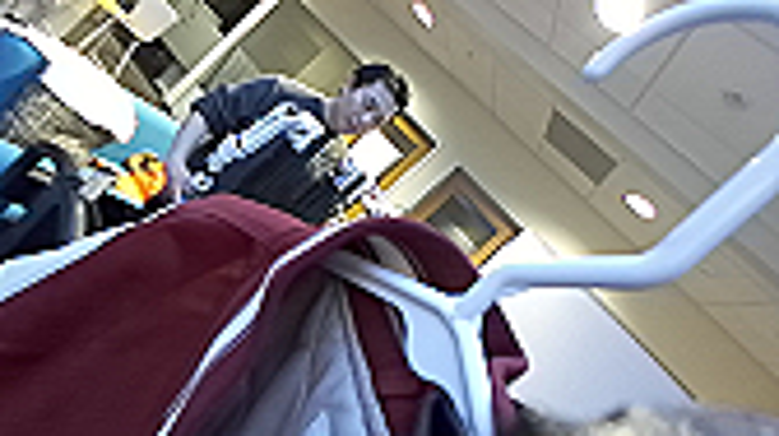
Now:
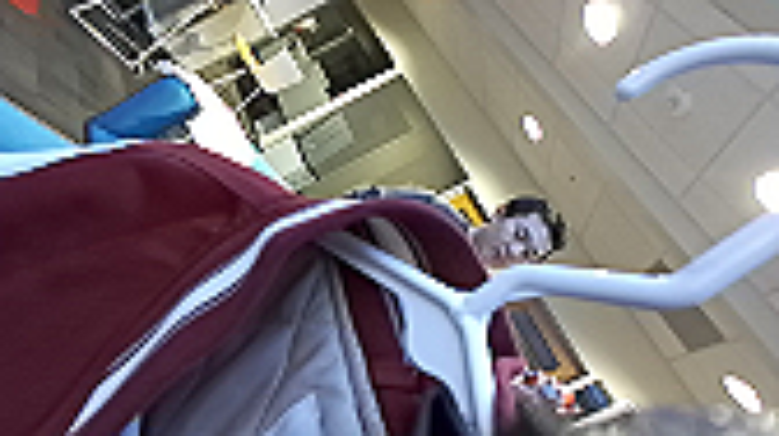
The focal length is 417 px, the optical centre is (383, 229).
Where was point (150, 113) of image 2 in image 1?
[1, 86]
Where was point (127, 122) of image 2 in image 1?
out of view
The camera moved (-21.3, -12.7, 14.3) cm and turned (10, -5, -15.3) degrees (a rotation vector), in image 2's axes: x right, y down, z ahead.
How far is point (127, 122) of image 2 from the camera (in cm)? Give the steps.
Match in image 1: out of view, so can't triangulate
Depth ~ 144.7 cm
